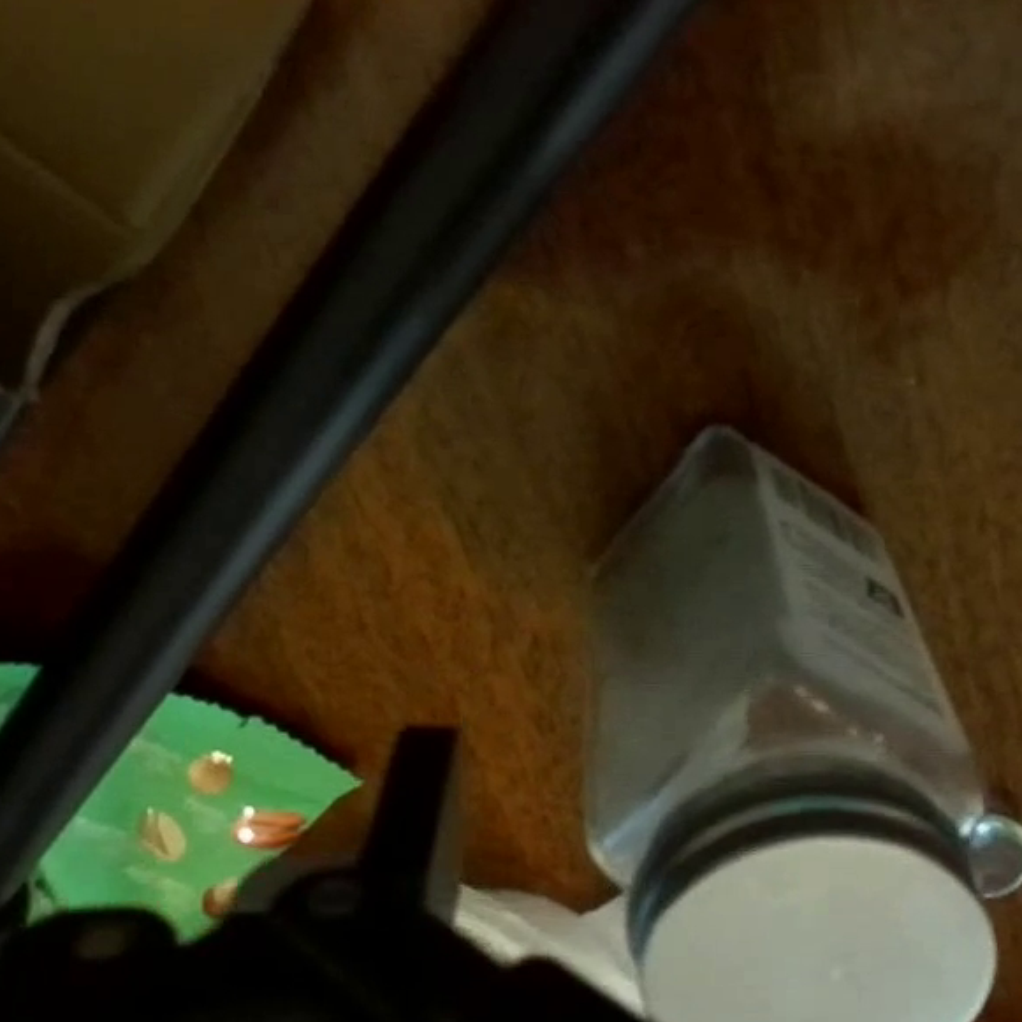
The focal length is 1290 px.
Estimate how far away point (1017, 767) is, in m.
0.266
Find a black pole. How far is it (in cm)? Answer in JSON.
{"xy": [301, 438], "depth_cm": 17.5}
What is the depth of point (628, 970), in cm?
28.4
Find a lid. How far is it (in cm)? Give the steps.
Position in the image: (820, 950)
Opposite edges: (639, 962), (993, 935)
Size in the image = sqrt((993 - 639)**2 + (962 - 935)**2) = 355 px
Physical size ~ 4.3 cm
Depth = focal length * physical size / size in the image = 1290 * 4.3 / 355 = 15.6 cm
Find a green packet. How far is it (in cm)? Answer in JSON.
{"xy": [178, 790], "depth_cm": 26.0}
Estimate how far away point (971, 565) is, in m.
0.242
